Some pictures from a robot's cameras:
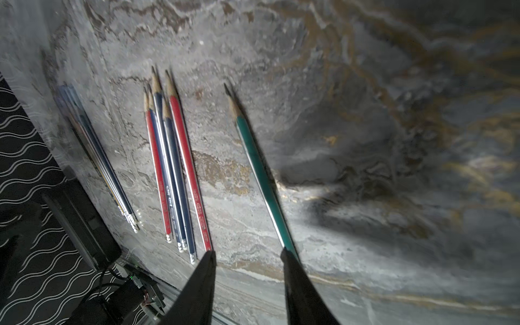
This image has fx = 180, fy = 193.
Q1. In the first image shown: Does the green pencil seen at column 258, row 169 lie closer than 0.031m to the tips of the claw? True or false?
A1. false

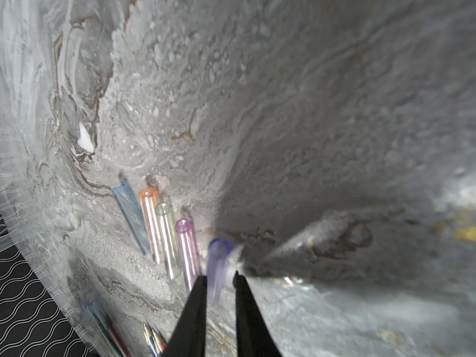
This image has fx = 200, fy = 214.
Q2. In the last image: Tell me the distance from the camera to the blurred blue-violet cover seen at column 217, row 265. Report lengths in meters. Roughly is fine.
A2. ~0.11m

